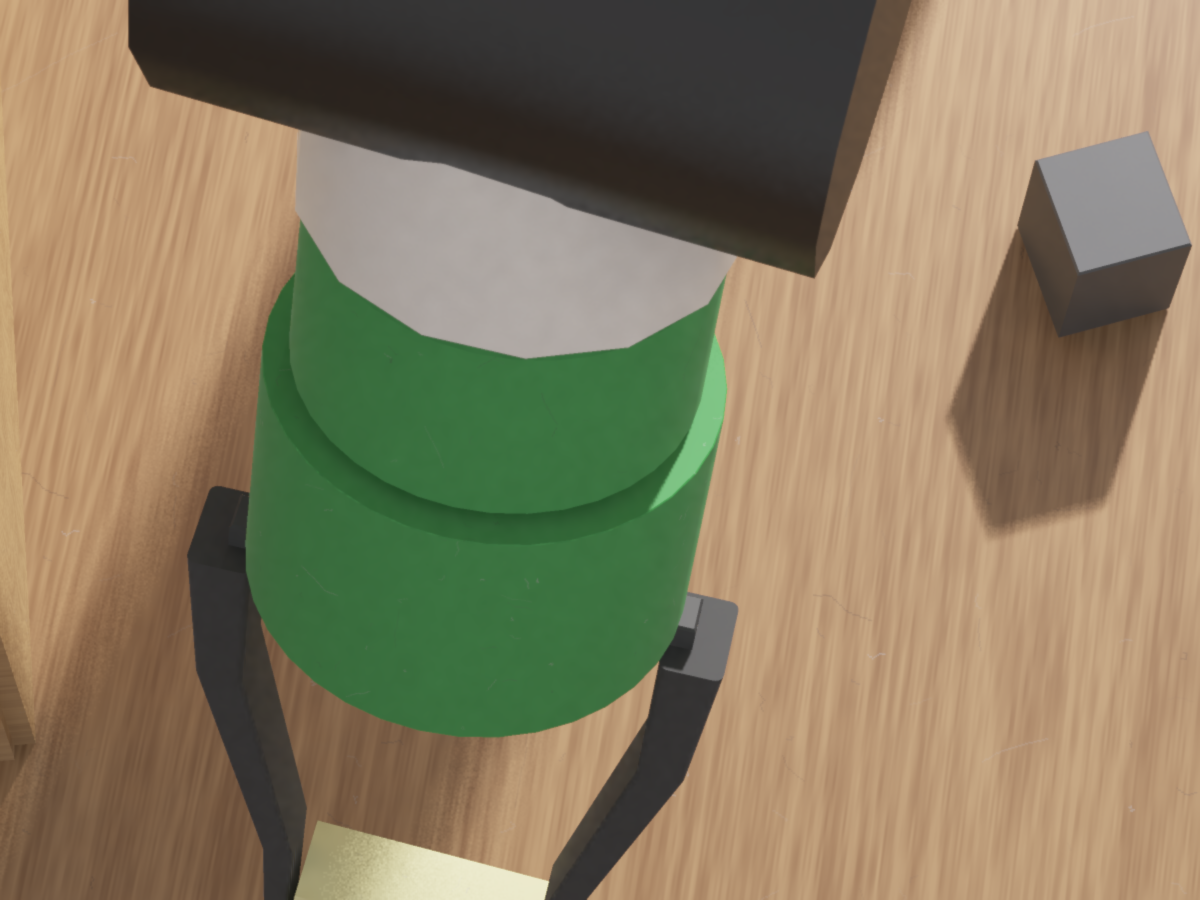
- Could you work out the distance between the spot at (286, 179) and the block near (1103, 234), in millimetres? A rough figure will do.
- 198 millimeters
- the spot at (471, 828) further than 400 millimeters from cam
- yes
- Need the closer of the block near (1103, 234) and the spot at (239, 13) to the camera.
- the spot at (239, 13)
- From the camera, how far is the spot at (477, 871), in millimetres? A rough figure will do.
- 850 millimeters
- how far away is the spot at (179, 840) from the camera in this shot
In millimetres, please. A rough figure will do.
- 948 millimeters
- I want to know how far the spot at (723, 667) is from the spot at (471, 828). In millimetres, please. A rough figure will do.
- 197 millimeters
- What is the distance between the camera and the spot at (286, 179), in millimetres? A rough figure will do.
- 1011 millimeters
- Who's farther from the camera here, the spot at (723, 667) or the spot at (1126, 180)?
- the spot at (1126, 180)
